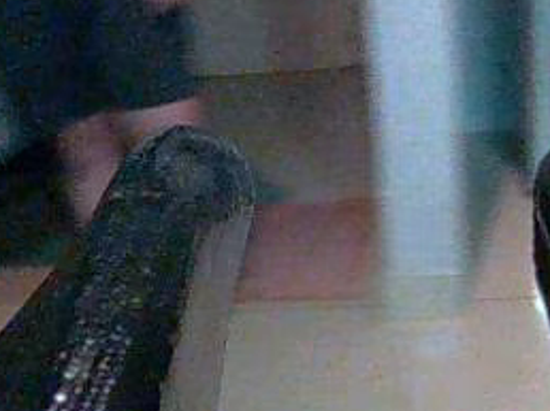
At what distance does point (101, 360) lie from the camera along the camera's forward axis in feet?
0.213

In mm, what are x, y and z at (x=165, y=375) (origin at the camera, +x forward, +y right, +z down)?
(63, -8, 12)

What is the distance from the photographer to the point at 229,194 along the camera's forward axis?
79mm

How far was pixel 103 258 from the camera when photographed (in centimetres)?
7.2

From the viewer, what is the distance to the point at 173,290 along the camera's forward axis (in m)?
0.071

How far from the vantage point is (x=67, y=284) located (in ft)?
0.248

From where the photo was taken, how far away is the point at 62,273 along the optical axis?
3.13 inches

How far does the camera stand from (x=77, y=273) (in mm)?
75

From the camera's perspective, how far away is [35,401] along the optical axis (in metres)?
0.067

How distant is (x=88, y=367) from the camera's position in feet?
0.217

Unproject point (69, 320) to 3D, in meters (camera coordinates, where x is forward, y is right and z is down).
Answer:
(0.071, -0.016, 0.009)
